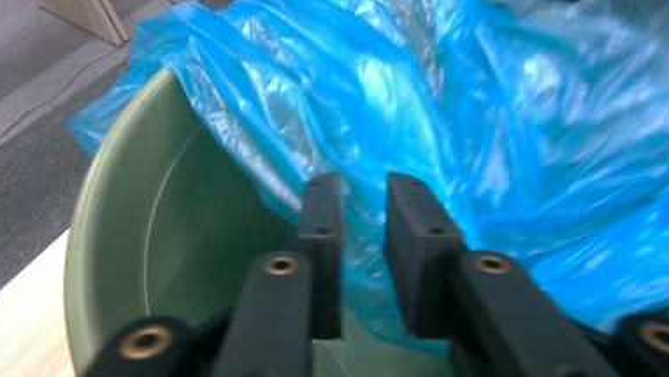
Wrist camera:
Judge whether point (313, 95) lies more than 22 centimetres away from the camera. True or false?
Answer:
false
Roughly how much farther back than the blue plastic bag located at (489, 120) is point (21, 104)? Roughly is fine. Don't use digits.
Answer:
one hundred sixteen centimetres
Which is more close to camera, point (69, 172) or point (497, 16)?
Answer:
point (497, 16)
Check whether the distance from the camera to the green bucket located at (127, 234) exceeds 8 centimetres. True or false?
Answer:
true
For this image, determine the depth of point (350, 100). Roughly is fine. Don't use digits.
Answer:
fifteen centimetres
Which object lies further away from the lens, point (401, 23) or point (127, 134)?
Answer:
point (401, 23)
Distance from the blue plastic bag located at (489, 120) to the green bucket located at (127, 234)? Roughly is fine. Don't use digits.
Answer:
fifteen centimetres
